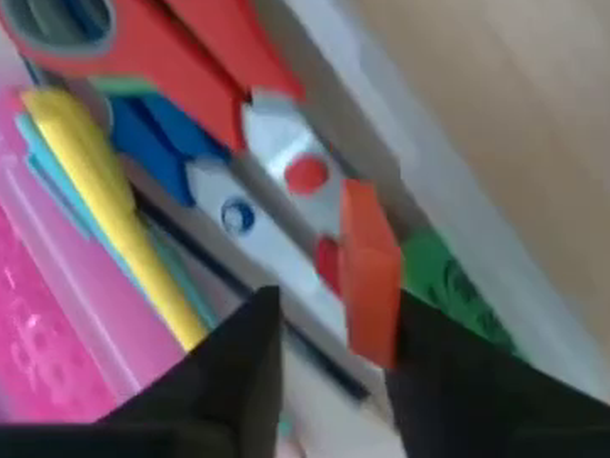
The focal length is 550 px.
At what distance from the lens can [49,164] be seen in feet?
0.60

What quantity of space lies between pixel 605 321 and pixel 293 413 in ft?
0.32

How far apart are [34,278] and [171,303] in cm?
9.8

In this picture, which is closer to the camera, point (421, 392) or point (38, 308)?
point (421, 392)

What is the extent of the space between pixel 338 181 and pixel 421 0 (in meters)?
0.04

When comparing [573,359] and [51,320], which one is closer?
[573,359]

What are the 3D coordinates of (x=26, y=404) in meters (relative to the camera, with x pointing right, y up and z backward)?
(-0.137, -0.086, -0.264)

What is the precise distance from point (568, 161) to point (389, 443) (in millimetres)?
94

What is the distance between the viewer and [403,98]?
0.12 meters

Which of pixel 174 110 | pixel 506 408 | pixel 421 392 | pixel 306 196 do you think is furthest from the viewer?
pixel 174 110

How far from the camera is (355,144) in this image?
142mm

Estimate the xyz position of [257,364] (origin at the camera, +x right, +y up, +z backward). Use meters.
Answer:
(-0.006, -0.018, -0.073)

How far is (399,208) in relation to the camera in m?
0.14

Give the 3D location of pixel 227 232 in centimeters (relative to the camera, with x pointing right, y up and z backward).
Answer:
(-2.4, -0.1, -16.5)

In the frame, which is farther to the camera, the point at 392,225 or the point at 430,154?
the point at 392,225

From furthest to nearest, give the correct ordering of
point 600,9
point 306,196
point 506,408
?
point 306,196 → point 600,9 → point 506,408

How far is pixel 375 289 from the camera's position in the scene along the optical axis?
8.7cm

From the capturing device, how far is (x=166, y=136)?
0.17 meters

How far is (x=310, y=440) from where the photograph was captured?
0.584ft

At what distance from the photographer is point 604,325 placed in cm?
12.2

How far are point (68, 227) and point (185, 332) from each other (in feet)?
0.18

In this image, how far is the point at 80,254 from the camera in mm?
185

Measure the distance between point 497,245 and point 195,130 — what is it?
0.09 metres
